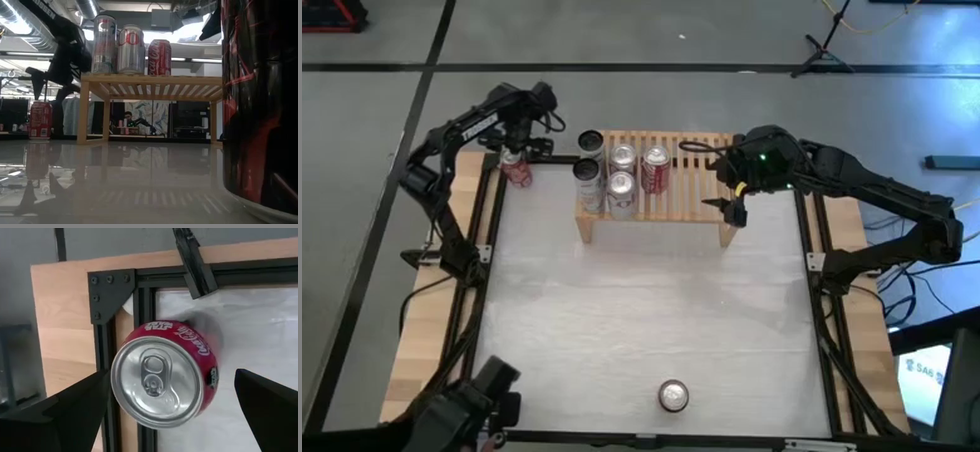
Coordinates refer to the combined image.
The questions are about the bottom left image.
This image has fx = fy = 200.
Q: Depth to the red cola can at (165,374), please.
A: Roughly 15.3 cm.
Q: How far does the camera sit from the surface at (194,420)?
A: Roughly 24.3 cm.
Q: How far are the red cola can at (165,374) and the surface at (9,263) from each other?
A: Roughly 169.2 cm.
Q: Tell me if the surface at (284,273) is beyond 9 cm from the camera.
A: Yes.
